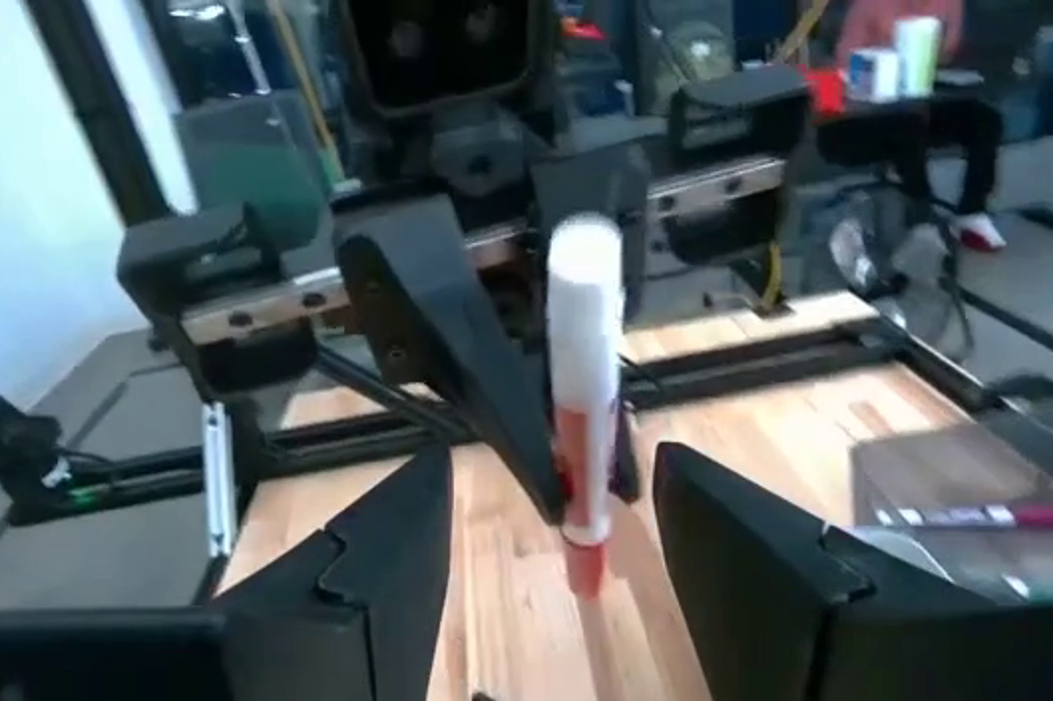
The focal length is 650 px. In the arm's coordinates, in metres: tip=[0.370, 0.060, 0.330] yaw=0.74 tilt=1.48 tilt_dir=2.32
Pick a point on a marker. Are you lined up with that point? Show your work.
Marker: at (582, 379)
Spot straight below the gripper: (559, 468)
Gap right in the image ~ 0.006 m
Gap up in the image ~ -0.008 m (measured parallel to the ground, though from here the point appears above the landing spot)
Image right, in the arm's axes = (cos(yaw), sin(yaw)) = (cos(0.74), sin(0.74)) = (0.738, 0.674)
Image up, in the arm's axes = (-sin(yaw), cos(yaw)) = (-0.674, 0.738)
Move = gap right * image right + gap up * image up = 0.006 * (0.738, 0.674) + (-0.008) * (-0.674, 0.738) = (0.010, -0.002) m
New position = tip + move = (0.370, 0.060) + (0.010, -0.002) = (0.380, 0.058) m
Length of the move = sqrt(0.010**2 + (-0.002)**2) = 0.010 m
Lined up (within 0.02 m)? 0.010 < 0.02, so yes
